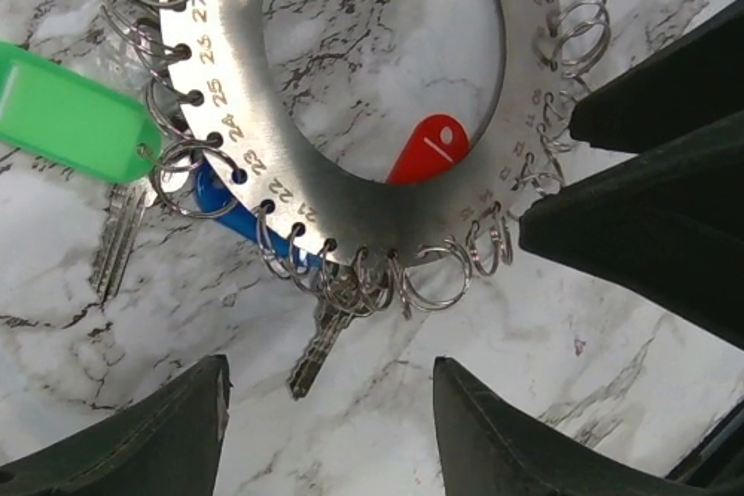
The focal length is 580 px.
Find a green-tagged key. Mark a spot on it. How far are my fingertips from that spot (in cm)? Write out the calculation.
Where the fingertips would meet: pixel (328, 371), depth: about 14.9 cm
Green-tagged key: pixel (14, 96), depth: about 13.9 cm
Forward = object depth - fingertip depth = 13.9 - 14.9 = -1.0 cm
Right of the fingertips: about -7.6 cm
Down from the fingertips: about -6.7 cm
Distance = sqrt(forward^2 + right^2 + down^2) = sqrt((-1.0)^2 + (-7.6)^2 + (-6.7)^2) = 10.2 cm
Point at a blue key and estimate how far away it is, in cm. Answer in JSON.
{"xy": [216, 197], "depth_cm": 16.8}
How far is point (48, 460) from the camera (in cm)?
8.2
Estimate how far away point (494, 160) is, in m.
0.20
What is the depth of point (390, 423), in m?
0.21
